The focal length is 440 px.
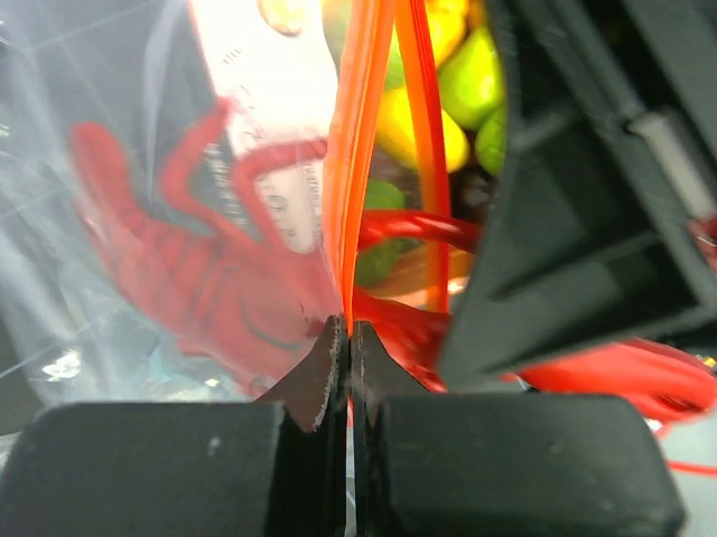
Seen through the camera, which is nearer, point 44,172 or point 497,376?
point 497,376

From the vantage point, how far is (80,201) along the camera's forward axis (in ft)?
1.15

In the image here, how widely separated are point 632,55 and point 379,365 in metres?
0.09

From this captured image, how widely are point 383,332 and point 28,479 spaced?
135 millimetres

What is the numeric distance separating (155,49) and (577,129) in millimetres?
335

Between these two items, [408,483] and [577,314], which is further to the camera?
[577,314]

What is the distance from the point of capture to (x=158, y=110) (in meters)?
0.34

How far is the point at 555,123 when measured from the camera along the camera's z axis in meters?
0.11

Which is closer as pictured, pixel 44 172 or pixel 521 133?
pixel 521 133

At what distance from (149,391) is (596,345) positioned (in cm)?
36.5

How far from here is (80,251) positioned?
358 millimetres

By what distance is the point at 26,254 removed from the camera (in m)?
0.35

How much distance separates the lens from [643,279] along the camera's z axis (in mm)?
116

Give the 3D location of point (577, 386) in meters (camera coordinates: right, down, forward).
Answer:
(0.075, 0.040, 0.150)

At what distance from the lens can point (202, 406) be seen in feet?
0.11

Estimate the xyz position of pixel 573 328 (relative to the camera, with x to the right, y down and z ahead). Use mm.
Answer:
(64, 17, 131)

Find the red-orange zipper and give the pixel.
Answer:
[356,145]

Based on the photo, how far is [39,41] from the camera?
33.3cm
